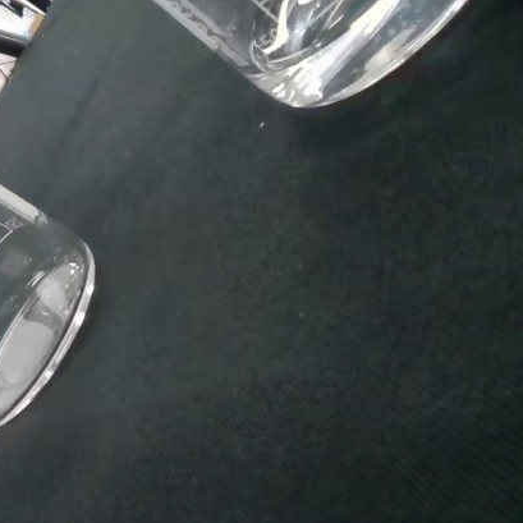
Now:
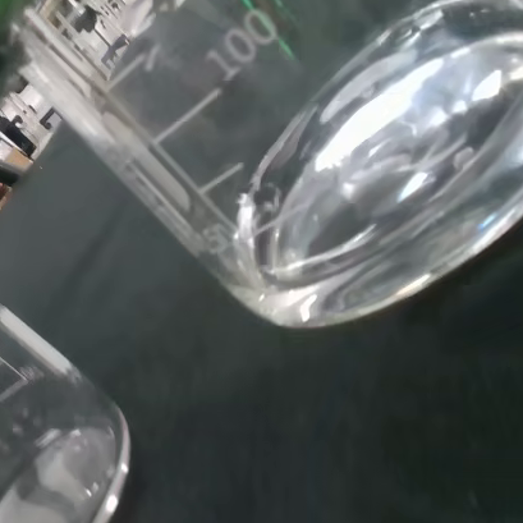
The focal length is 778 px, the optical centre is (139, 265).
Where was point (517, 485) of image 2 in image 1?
[331, 254]
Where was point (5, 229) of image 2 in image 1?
[13, 101]
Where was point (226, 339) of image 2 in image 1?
[169, 176]
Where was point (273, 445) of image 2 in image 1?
[190, 255]
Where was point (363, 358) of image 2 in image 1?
[256, 176]
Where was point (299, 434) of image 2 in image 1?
[208, 243]
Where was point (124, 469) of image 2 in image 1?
[89, 291]
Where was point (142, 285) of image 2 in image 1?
[114, 139]
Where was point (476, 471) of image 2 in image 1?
[309, 248]
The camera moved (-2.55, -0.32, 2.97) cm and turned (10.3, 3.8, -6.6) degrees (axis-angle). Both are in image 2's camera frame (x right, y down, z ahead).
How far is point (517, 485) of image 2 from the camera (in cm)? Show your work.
Match in image 1: (331, 254)
Lens distortion: small
Corrected for the turn = (331, 254) rotated by (-10.3, -3.8, 6.6) degrees = (272, 413)
Parallax in x = 272 - 517 = -245 px
Pixels from centre = 272 - 139 = 133 px
Depth = (focal length · move right - pixels from centre · move ahead) / parallax = (778 · (-2.55) - 133 · 2.97) / (-245) = (-1983.9 - 395.01) / (-245) = -2378.91 / (-245) = 9.7 cm
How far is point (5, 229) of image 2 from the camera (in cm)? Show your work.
Match in image 1: (13, 101)
Lens distortion: small
Corrected for the turn = (13, 101) rotated by (-10.3, -3.8, 6.6) degrees = (-25, 226)
Parallax in x = -25 - 5 = -30 px
Pixels from centre = -25 - 139 = -164 px
Depth = (focal length · move right - pixels from centre · move ahead) / parallax = (778 · (-2.55) - (-164) · 2.97) / (-30) = (-1983.9 - (-487.08)) / (-30) = -1496.82 / (-30) = 49.9 cm
